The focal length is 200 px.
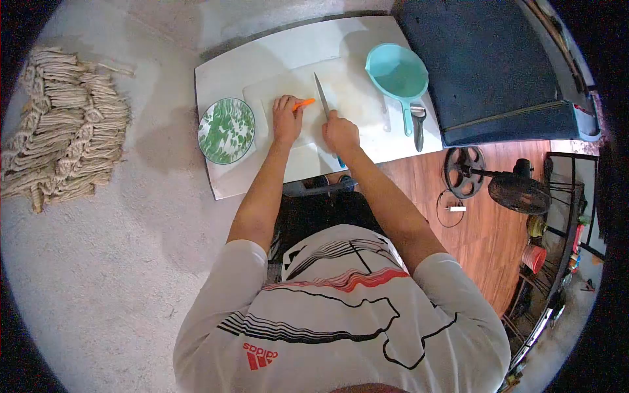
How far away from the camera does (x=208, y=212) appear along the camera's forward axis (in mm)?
656

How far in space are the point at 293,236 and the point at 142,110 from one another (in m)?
0.598

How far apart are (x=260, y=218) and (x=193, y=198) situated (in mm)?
361

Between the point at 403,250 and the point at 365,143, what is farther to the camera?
the point at 365,143

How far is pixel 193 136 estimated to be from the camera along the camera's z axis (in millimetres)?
617

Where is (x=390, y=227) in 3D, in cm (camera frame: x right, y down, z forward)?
(17.2, 7.0, 37.4)

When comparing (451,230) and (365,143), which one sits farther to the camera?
(451,230)

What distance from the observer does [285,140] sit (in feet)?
1.666

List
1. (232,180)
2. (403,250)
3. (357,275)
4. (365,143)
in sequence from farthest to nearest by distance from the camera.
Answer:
(232,180)
(365,143)
(403,250)
(357,275)

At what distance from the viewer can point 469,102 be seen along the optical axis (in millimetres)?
502

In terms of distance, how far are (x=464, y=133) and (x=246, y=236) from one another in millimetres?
742

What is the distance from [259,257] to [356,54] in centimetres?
63.6

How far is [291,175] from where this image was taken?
59.8cm

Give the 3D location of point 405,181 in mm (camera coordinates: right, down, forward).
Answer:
(742, -86, 1350)

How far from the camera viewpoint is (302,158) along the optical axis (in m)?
0.587

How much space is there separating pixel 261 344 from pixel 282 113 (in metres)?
0.513

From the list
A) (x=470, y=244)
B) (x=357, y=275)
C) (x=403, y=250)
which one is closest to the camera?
(x=357, y=275)

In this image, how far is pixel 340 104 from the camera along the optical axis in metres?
0.551

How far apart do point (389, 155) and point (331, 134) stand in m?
0.202

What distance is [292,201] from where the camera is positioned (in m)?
0.620

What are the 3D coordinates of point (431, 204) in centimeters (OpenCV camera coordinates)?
(98.8, 9.2, 133.9)

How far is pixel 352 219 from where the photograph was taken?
1.879 feet
